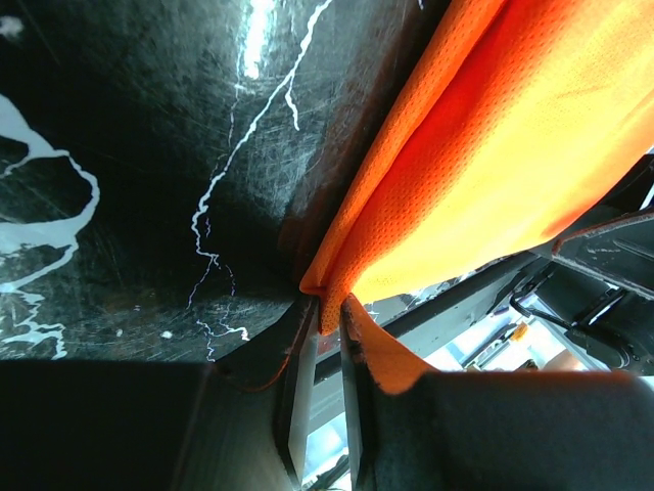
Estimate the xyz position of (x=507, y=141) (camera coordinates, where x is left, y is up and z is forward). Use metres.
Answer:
(-0.064, 0.039, 0.142)

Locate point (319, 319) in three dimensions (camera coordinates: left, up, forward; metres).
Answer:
(0.003, -0.025, 0.144)

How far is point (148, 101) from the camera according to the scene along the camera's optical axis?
2.46 inches

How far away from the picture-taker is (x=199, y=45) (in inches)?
2.40

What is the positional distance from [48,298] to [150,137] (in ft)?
0.131

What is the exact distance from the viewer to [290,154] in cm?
9.1

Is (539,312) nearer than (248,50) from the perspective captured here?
No

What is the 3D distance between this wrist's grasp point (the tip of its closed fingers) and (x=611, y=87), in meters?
0.143

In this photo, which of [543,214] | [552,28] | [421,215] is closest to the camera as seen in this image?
[552,28]

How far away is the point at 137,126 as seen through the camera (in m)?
0.064

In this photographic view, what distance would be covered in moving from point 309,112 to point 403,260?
91 mm

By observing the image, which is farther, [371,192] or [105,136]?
[371,192]

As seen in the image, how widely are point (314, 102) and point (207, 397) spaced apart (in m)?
0.065

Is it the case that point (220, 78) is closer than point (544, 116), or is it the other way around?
point (220, 78)

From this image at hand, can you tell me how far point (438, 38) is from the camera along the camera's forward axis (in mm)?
89

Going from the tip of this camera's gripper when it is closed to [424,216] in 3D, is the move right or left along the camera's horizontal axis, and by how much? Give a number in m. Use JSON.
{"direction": "right", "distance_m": 0.032}

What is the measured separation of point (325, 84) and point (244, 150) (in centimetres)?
2.1

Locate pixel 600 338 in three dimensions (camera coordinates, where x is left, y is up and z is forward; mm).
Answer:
(-285, -93, 413)

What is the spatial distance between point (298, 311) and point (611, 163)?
0.213 m

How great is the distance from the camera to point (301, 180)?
0.100 metres

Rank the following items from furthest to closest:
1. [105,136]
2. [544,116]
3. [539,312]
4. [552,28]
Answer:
[539,312] > [544,116] > [552,28] > [105,136]

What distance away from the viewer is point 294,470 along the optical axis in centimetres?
8.5

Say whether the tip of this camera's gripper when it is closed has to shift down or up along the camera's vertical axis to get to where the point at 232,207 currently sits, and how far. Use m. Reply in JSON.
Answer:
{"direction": "up", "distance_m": 0.029}

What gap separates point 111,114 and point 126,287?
0.043 metres

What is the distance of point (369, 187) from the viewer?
11.2 centimetres

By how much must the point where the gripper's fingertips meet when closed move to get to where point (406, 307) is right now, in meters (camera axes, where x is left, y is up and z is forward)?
(-0.057, -0.022, 0.132)

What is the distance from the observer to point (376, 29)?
0.259 ft
